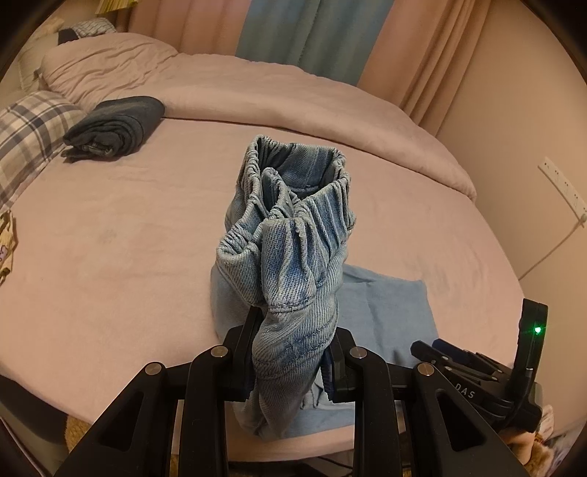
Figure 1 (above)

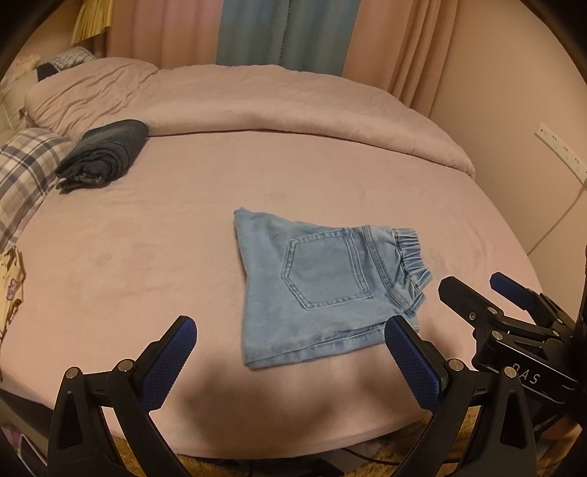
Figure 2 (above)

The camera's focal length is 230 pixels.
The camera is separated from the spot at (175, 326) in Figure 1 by 21.2 cm.
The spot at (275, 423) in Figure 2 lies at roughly 18.5 cm from the camera.
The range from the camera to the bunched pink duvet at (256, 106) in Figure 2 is 55.6 cm.
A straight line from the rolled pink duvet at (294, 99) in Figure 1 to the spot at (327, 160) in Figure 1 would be 61.2 cm long.
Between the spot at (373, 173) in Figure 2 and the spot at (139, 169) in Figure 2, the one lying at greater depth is the spot at (373, 173) in Figure 2.
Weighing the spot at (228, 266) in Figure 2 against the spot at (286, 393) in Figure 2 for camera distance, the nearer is the spot at (286, 393) in Figure 2.
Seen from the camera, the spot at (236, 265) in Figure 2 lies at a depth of 30.2 cm.
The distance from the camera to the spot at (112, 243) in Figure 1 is 24.2 cm.
